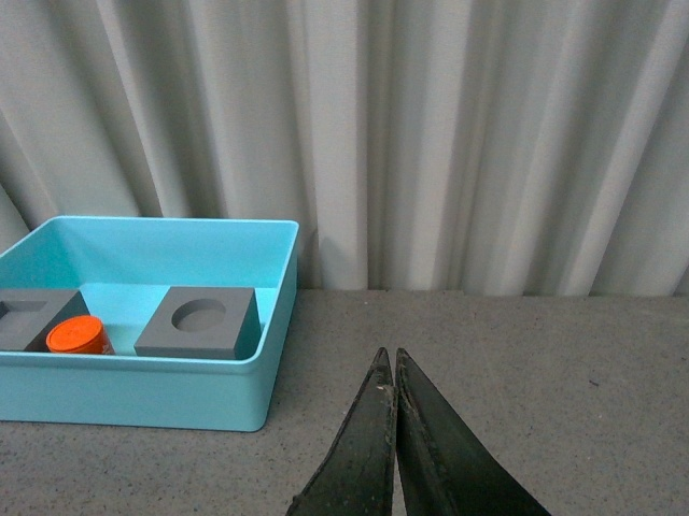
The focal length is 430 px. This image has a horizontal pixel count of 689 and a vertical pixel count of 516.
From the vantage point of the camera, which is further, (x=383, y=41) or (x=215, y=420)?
(x=383, y=41)

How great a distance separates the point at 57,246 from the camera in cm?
54.2

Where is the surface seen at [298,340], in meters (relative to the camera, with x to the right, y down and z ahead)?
(-0.053, 0.089, 0.495)

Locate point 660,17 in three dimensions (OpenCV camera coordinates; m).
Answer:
(0.301, -0.235, 0.406)

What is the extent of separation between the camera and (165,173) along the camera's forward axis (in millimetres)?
506

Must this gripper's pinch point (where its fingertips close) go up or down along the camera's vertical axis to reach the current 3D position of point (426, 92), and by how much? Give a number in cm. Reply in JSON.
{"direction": "up", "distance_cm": 20.8}

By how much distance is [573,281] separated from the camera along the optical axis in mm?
574

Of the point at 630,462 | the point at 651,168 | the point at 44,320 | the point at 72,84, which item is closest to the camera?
the point at 630,462

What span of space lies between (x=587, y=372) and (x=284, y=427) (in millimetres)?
321

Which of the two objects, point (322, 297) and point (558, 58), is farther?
point (322, 297)

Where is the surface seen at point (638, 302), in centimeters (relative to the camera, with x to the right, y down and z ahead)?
(38.7, 5.2, 56.0)

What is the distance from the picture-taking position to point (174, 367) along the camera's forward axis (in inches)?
13.17

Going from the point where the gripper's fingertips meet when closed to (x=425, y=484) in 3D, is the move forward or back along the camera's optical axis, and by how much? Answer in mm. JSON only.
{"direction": "back", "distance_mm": 31}

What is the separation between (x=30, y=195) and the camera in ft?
1.76

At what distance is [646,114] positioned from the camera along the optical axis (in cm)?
44.4

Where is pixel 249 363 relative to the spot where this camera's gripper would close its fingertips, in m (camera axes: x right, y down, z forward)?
(-0.082, 0.055, 0.230)

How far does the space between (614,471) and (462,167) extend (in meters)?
0.34

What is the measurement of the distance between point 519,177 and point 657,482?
0.33 metres

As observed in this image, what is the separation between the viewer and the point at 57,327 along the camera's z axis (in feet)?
1.29

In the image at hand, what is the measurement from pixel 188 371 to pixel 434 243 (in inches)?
13.27

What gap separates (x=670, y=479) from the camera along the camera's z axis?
1.156 feet

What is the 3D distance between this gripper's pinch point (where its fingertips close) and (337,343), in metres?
0.40

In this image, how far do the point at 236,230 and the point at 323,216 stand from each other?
4.34 inches

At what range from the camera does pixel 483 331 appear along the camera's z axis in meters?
0.51

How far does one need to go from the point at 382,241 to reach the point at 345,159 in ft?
0.46

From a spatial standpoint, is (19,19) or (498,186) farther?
(498,186)

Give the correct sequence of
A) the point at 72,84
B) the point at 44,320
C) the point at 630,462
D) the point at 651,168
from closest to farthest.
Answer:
the point at 630,462 < the point at 44,320 < the point at 72,84 < the point at 651,168
